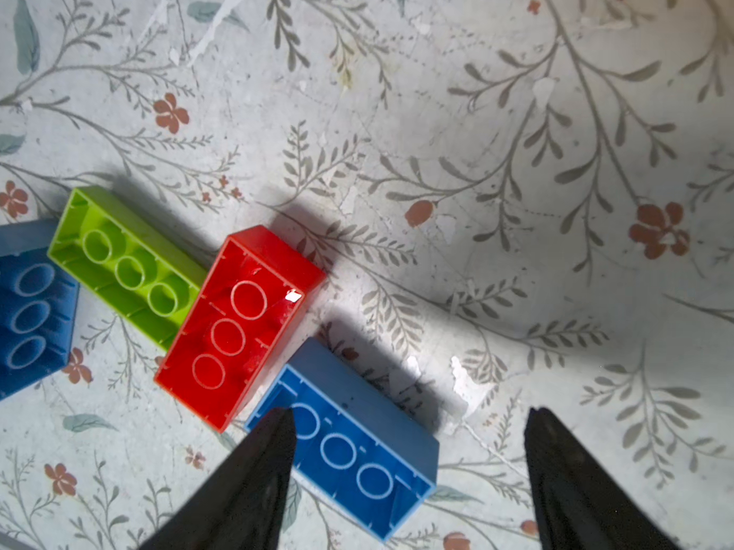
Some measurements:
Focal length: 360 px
* **Wrist image vertical direction from the gripper's centerline for the red lego at <250, 305>:** Up
* **Wrist image vertical direction from the gripper's centerline for the green brick at <108, 248>:** Up
* **approach-axis distance from the gripper tips to the red lego at <250, 305>:** 3.5cm
* **end effector lateral offset to the red lego at <250, 305>:** Left 5.7cm
* **axial distance tip to the green brick at <108, 248>:** 5.5cm
